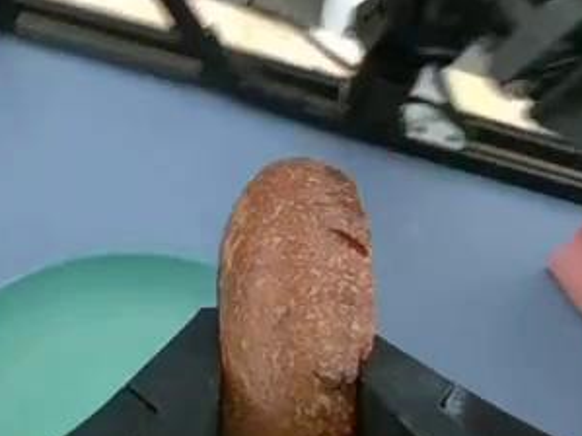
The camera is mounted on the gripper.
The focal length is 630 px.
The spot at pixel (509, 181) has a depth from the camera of 0.591 m.
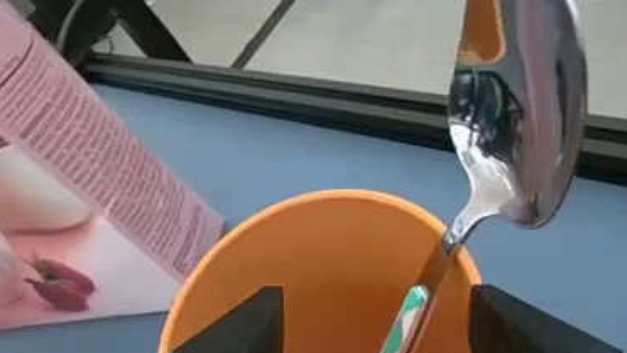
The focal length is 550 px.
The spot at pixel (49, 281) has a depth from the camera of 0.261 m.
